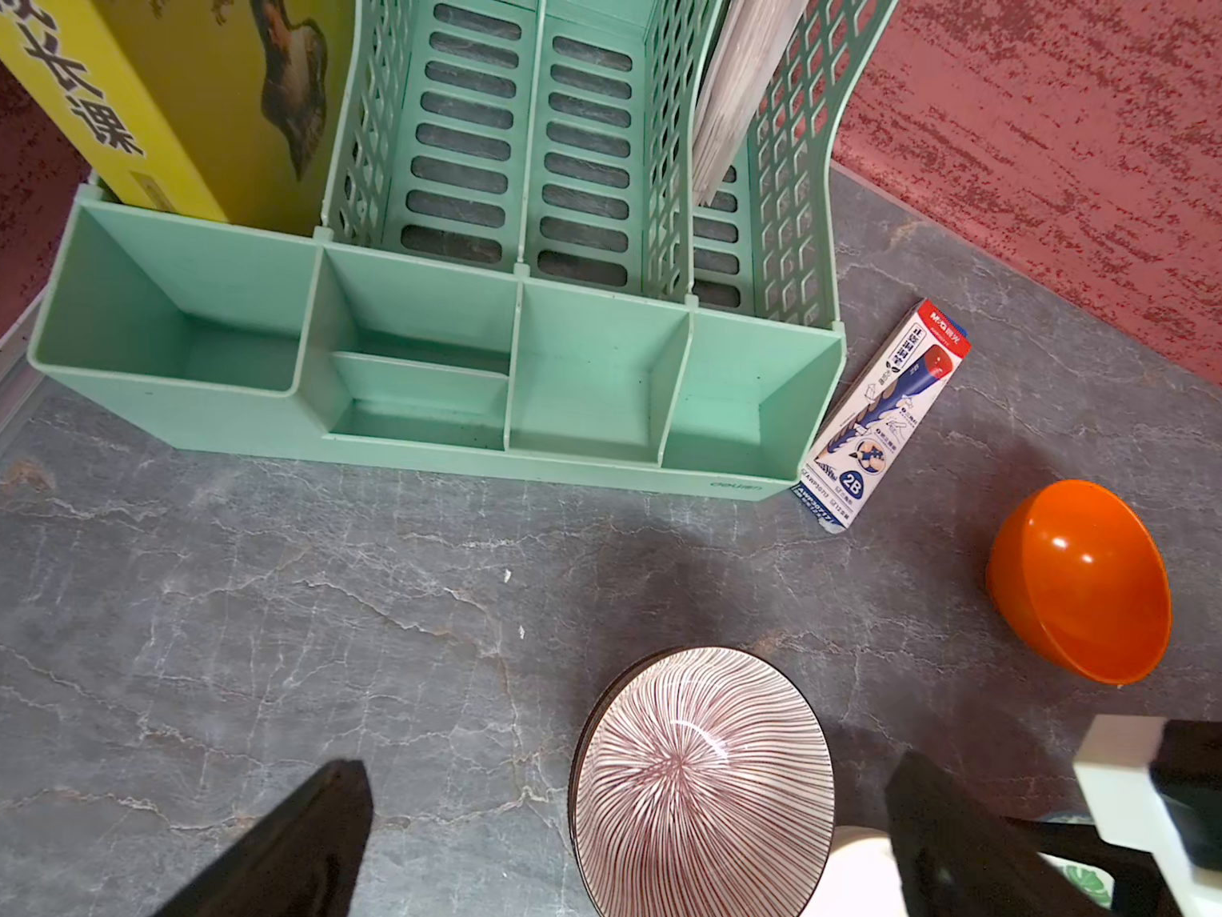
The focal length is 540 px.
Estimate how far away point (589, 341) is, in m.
0.281
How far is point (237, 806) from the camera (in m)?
0.238
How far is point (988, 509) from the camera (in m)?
0.384
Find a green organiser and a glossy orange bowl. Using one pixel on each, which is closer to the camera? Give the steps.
Green organiser: at (521, 318), depth ≈ 25.9 cm
Glossy orange bowl: at (1076, 565), depth ≈ 36.0 cm
Depths: 25.9 < 36.0
Closer to the camera: green organiser
